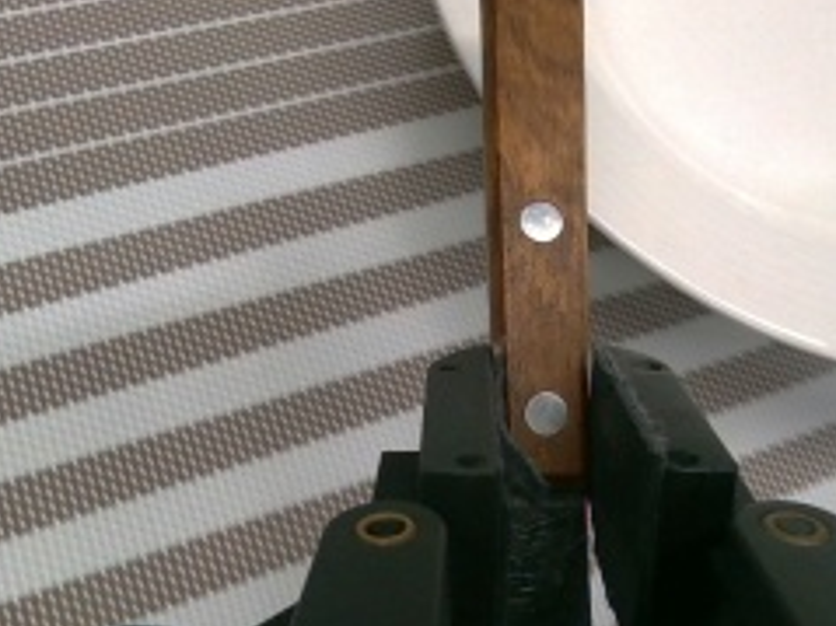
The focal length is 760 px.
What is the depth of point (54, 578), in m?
0.146
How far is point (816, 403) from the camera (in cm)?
18.0
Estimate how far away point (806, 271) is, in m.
0.158
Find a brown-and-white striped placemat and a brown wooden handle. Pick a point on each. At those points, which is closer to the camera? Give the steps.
Brown-and-white striped placemat: pixel (148, 173), depth ~ 17.1 cm
Brown wooden handle: pixel (550, 309), depth ~ 10.1 cm
Compare the depths: 10.1 < 17.1
Answer: brown wooden handle
